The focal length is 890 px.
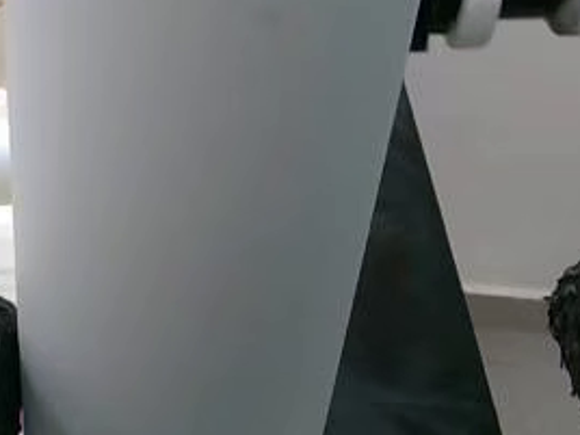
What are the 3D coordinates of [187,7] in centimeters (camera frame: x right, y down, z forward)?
(-0.8, -1.5, 6.4)

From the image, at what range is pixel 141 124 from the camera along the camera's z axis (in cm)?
6.9

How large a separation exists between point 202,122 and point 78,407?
33 mm

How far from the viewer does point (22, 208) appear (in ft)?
0.262

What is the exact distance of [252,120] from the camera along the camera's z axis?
0.069m

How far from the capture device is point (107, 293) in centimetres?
7.7

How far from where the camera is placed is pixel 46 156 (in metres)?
0.074

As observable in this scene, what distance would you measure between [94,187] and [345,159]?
21 mm

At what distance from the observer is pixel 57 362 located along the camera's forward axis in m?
0.083

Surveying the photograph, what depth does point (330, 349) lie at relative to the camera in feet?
0.294

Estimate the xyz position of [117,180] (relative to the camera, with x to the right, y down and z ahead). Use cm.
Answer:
(-1.4, -0.3, 7.2)

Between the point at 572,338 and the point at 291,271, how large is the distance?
0.039m

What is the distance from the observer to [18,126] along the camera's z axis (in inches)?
3.03

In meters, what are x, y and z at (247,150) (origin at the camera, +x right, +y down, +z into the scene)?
(-0.004, -0.005, 0.071)

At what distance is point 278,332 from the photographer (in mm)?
82

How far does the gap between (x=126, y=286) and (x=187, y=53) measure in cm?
2.2
